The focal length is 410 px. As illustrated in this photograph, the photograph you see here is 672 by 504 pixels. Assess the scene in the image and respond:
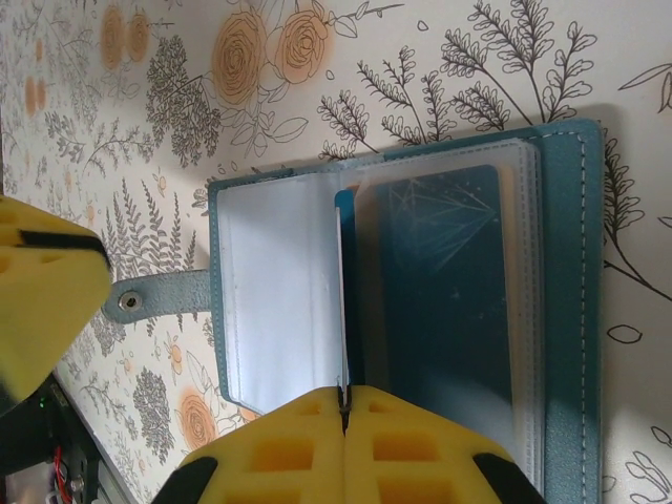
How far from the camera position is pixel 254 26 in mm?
171

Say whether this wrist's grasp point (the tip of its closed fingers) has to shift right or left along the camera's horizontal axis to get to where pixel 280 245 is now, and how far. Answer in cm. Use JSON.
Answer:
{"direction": "left", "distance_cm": 2.3}

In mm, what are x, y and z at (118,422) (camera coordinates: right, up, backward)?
(-172, -133, -317)

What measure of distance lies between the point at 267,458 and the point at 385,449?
0.067 ft

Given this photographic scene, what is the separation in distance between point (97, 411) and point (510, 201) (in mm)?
382

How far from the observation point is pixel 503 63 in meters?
0.106

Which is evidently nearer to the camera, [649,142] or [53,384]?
[649,142]

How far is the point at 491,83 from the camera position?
0.108 metres

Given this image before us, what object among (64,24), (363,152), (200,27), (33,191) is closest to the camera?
(363,152)

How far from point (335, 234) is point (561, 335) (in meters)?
0.069

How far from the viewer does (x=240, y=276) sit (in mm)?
172

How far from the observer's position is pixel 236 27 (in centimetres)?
17.9

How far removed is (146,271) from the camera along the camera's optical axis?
0.853ft

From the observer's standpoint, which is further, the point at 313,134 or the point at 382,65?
the point at 313,134

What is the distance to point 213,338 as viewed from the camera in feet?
0.632

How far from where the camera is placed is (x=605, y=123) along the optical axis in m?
0.092

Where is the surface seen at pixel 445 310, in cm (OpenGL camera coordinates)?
(2.9, -1.6, -11.1)

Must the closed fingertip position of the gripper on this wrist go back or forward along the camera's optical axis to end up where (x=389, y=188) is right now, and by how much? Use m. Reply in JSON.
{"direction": "forward", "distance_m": 0.029}

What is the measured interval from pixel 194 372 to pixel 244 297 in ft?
0.280

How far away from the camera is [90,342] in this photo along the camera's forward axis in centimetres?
34.5

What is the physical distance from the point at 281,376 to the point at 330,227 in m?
0.063

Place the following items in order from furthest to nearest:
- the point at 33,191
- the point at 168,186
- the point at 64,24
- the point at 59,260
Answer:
the point at 33,191 → the point at 64,24 → the point at 168,186 → the point at 59,260

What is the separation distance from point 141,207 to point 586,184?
0.245 meters

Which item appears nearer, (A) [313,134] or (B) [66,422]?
(A) [313,134]

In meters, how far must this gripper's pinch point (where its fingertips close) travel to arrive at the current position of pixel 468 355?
0.037

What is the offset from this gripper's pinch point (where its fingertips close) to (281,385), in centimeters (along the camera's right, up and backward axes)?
(-2.3, -1.6, -6.5)

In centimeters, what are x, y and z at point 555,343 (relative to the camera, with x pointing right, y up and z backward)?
(5.2, -2.2, -9.7)
